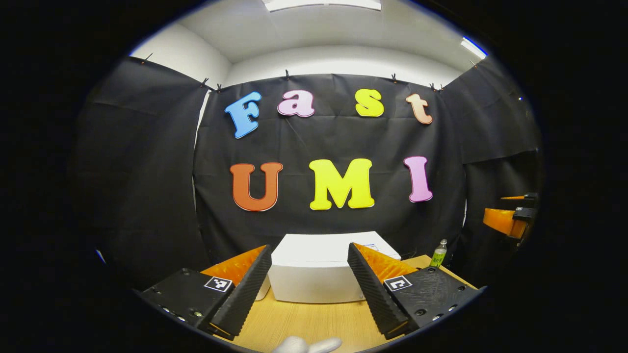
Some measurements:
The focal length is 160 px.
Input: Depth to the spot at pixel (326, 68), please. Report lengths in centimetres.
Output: 85.9
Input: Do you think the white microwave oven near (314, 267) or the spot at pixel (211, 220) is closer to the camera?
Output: white microwave oven near (314, 267)
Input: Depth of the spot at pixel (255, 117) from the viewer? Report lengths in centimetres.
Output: 83.0
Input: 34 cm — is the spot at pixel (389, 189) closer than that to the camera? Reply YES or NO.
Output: NO.
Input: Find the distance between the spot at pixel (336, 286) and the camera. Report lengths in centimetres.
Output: 34.7
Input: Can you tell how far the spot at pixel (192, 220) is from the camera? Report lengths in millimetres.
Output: 666
